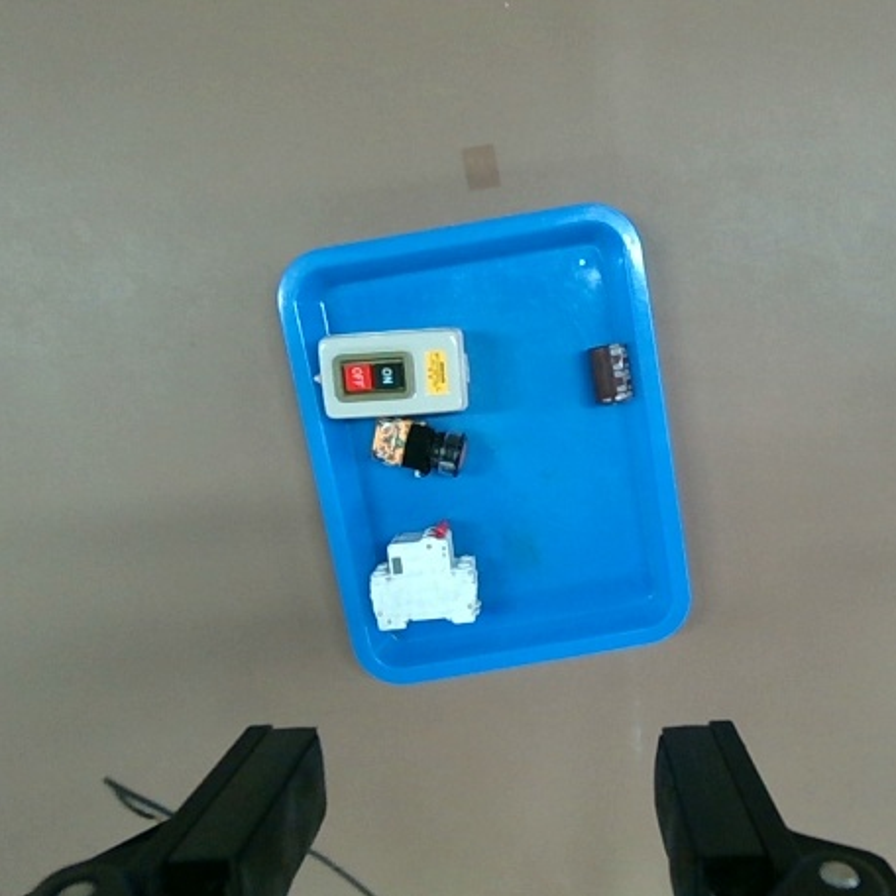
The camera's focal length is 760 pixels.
[INFO] width across the blue tray at (560, 504) (inches): 10
